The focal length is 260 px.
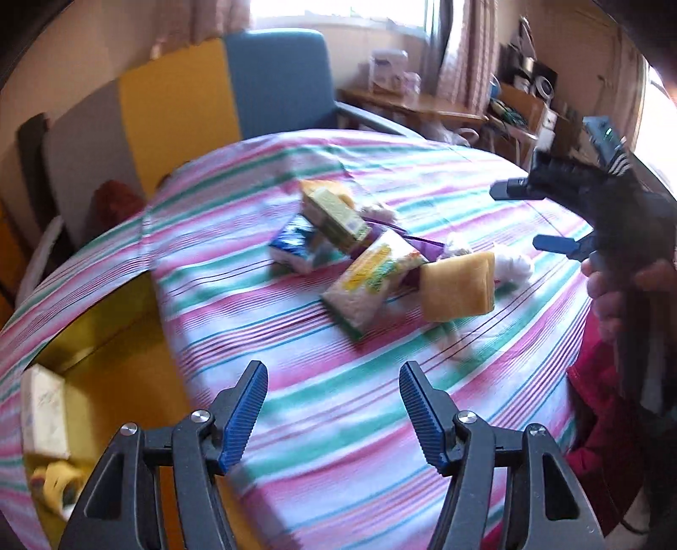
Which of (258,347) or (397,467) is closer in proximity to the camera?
(397,467)

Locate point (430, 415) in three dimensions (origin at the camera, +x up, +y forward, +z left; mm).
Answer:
(-41, 78, -33)

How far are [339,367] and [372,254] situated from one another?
0.107 meters

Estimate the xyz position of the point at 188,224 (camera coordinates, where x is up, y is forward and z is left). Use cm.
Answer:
(10.5, 33.2, 21.2)

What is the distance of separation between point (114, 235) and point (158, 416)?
338 millimetres

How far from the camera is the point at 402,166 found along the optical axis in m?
0.439

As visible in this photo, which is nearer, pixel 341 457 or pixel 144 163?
pixel 341 457

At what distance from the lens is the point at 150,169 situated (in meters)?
0.627

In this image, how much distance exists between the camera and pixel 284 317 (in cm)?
24.2

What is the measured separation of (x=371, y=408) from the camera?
0.190m

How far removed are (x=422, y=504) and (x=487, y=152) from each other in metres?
0.784

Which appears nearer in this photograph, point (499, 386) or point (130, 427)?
point (130, 427)

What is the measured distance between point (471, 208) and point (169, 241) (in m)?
0.468

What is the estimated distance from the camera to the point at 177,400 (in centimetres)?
18.6

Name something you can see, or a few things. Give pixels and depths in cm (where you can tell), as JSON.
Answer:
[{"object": "yellow box", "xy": [119, 372], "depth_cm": 19.5}, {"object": "pale tissue pack", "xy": [45, 413]}, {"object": "striped cloth", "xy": [339, 423], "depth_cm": 18.2}, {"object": "yellow sponge", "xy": [459, 286], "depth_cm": 20.6}, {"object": "green carton", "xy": [337, 216], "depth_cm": 25.7}, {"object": "yellow-green printed packet", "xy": [372, 284], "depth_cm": 22.4}]

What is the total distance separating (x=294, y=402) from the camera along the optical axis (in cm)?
19.2

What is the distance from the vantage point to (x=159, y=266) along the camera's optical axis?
0.922 feet

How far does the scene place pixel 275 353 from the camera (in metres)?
0.219
